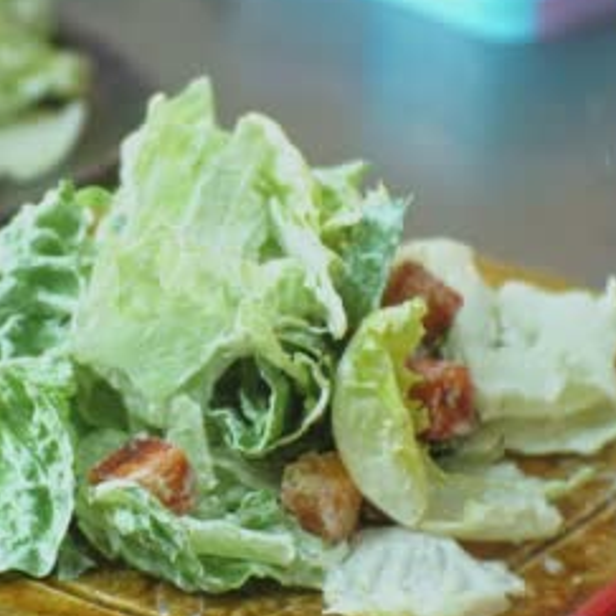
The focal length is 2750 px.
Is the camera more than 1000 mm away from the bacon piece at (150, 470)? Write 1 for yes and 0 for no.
0
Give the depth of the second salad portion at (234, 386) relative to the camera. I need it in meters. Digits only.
0.665
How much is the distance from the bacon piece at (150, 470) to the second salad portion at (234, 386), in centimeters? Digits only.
4.0
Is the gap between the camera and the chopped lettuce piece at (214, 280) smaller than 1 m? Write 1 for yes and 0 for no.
1
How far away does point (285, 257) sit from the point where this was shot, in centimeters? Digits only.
67.2
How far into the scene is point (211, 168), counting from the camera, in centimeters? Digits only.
67.6
